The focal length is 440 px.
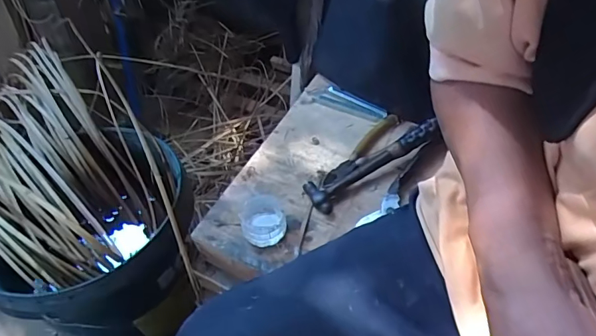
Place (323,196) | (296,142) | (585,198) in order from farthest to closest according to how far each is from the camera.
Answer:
(296,142)
(323,196)
(585,198)

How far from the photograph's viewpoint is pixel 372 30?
0.61 meters

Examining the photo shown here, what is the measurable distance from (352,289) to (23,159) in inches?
22.49

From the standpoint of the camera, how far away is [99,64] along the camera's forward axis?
2.341 feet

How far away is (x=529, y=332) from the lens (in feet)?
0.70

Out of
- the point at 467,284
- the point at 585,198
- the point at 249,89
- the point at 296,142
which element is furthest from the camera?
the point at 249,89

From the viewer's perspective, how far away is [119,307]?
1.974 feet

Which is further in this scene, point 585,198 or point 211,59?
point 211,59

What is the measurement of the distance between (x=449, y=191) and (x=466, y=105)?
0.371ft

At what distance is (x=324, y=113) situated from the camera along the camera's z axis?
70.2 cm

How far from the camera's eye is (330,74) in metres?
0.70

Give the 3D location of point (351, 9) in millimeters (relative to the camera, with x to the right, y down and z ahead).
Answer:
(77, -228, 639)

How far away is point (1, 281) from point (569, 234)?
64.2 cm

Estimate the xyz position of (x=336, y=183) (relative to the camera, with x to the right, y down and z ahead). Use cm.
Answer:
(5.2, 2.1, 59.0)

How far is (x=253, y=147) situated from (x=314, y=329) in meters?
0.72

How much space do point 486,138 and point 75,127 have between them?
0.65 metres

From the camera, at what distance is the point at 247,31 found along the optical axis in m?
1.36

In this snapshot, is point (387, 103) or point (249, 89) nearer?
point (387, 103)

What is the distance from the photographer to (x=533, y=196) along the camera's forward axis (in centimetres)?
26.7

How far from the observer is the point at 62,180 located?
689 mm

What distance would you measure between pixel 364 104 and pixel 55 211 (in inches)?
19.09

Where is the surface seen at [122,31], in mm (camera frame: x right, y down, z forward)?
(-482, -374, 1212)

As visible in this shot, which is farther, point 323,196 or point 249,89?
point 249,89
